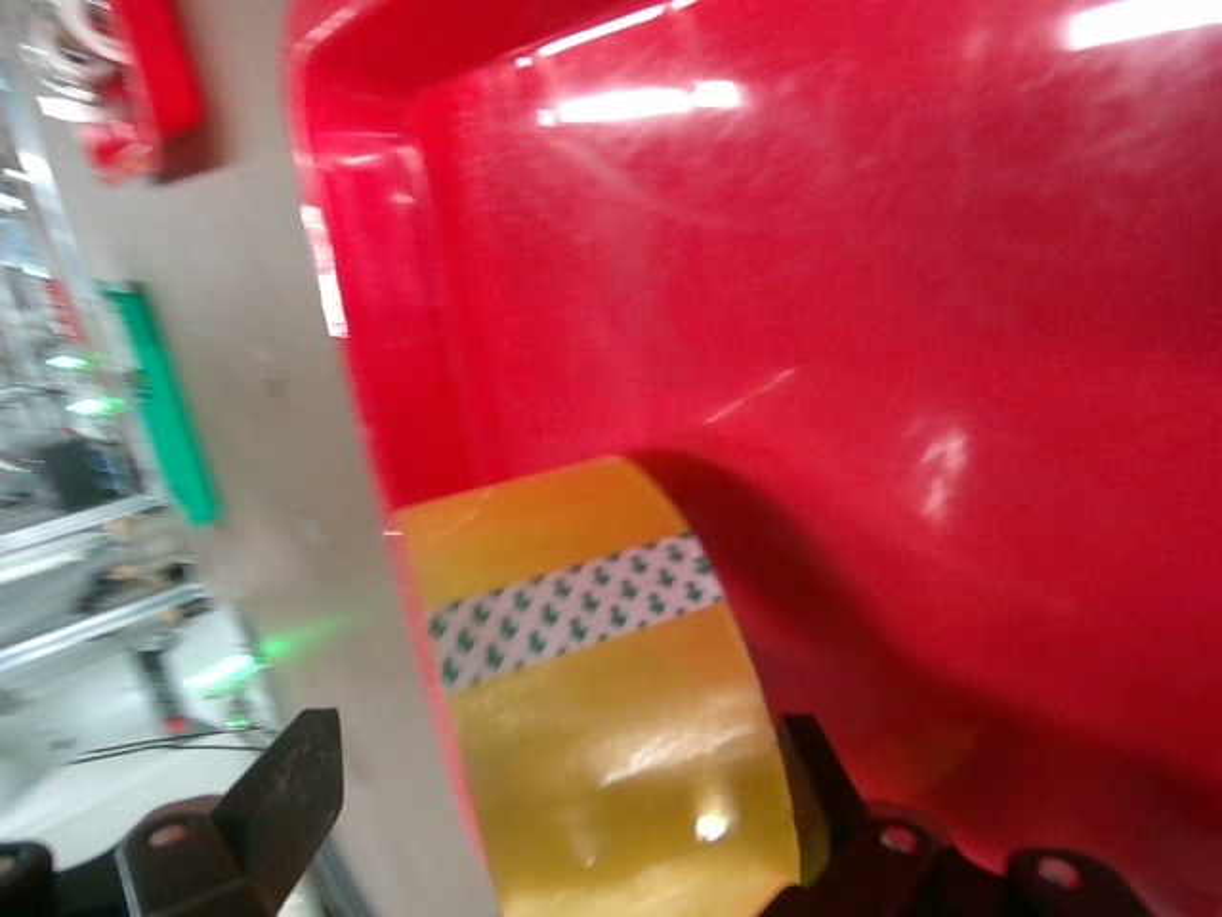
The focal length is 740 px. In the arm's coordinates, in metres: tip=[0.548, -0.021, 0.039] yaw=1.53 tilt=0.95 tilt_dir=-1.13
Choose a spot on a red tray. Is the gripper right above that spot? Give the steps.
Red tray: at (863, 266)
Going straight down, the gripper lands at: (697, 647)
Offset right in the image ≈ 0.031 m
Offset up in the image ≈ 0.101 m
Image right, in the arm's axes = (cos(yaw), sin(yaw)) = (cos(1.53), sin(1.53)) = (0.041, 0.999)
Image up, in the arm's axes = (-sin(yaw), cos(yaw)) = (-0.999, 0.041)
Move = offset right × image right + offset up × image up = 0.031 × (0.041, 0.999) + 0.101 × (-0.999, 0.041) = (-0.100, 0.035) m
New position = tip + move = (0.548, -0.021) + (-0.100, 0.035) = (0.448, 0.014) m
Distance to move = √((-0.100)² + 0.035²) = 0.106 m
Lined up (within 0.02 m)? 0.106 ≥ 0.02, so no
